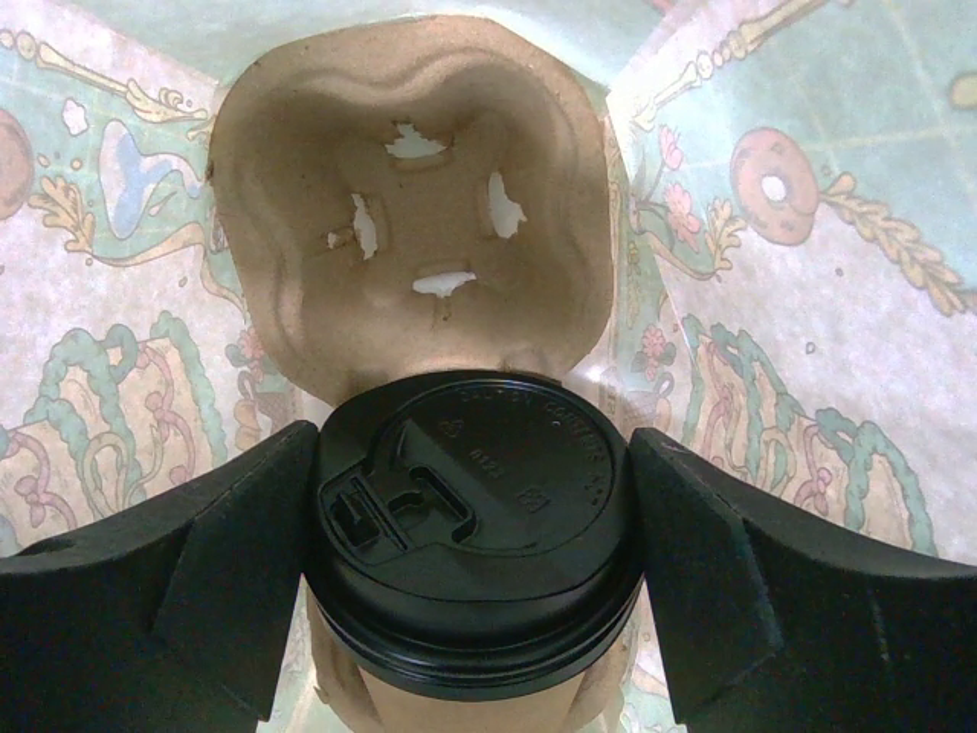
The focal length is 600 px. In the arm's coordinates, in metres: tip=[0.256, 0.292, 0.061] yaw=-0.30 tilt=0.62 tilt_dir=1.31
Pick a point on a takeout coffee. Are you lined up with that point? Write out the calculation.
Takeout coffee: at (466, 512)
Where the gripper would land if lowered straight down: (473, 440)
Gap right in the picture: about 0.000 m
Gap up in the picture: about -0.003 m
Picture right, in the arm's axes = (cos(yaw), sin(yaw)) = (cos(-0.30), sin(-0.30)) = (0.955, -0.296)
Picture up, in the arm's axes = (-sin(yaw), cos(yaw)) = (0.296, 0.955)
Move = gap right * picture right + gap up * picture up = 0.000 * (0.955, -0.296) + (-0.003) * (0.296, 0.955) = (-0.001, -0.003) m
New position = tip + move = (0.256, 0.292) + (-0.001, -0.003) = (0.255, 0.289) m
Distance to move = sqrt((-0.001)^2 + (-0.003)^2) = 0.003 m
Lined up (within 0.02 m)? 0.003 < 0.02, so yes
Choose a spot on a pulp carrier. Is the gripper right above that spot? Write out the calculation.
Pulp carrier: at (414, 184)
Where the gripper would land if lowered straight down: (473, 440)
Gap right in the picture: about -0.017 m
Gap up in the picture: about 0.063 m
Picture right, in the arm's axes = (cos(yaw), sin(yaw)) = (cos(-0.30), sin(-0.30)) = (0.955, -0.296)
Picture up, in the arm's axes = (-sin(yaw), cos(yaw)) = (0.296, 0.955)
Move = gap right * picture right + gap up * picture up = -0.017 * (0.955, -0.296) + 0.063 * (0.296, 0.955) = (0.002, 0.065) m
New position = tip + move = (0.256, 0.292) + (0.002, 0.065) = (0.258, 0.357) m
Distance to move = sqrt(0.002^2 + 0.065^2) = 0.065 m
Lined up (within 0.02 m)? 0.065 >= 0.02, so no
